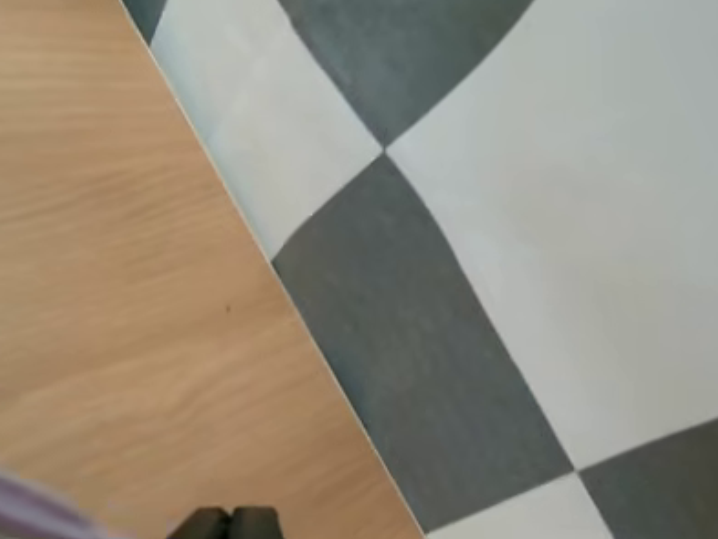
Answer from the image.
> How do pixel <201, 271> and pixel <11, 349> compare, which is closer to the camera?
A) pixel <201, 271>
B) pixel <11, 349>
B
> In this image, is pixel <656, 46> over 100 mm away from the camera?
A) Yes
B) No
A
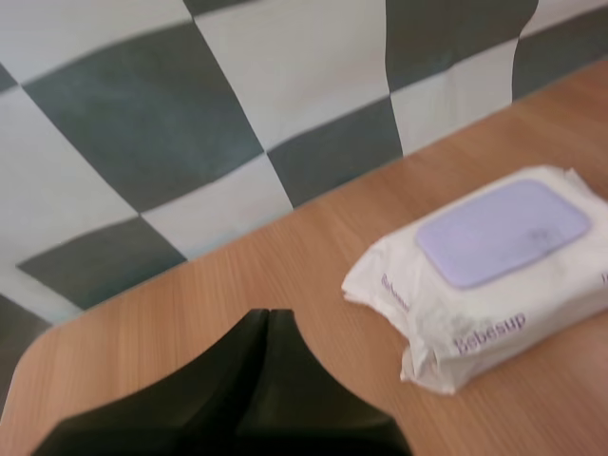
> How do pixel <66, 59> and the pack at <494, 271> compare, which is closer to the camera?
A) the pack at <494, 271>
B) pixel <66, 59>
A
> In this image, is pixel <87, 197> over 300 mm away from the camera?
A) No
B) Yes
B
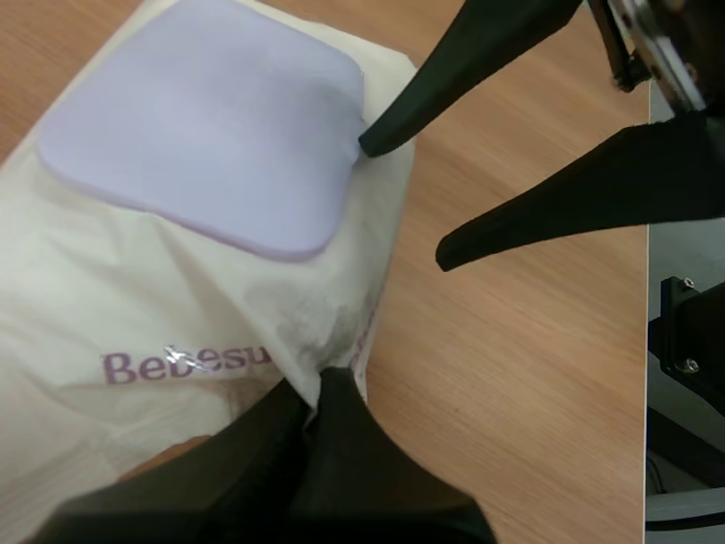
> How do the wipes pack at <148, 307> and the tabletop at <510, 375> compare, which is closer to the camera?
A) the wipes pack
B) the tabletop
A
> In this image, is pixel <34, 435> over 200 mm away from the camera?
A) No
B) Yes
A
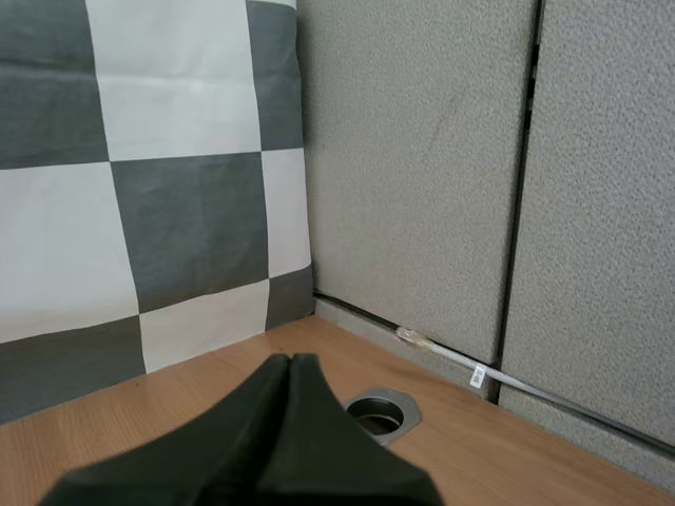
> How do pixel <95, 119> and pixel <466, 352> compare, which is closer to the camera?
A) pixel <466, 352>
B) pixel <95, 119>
B
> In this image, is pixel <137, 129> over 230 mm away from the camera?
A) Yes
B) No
A
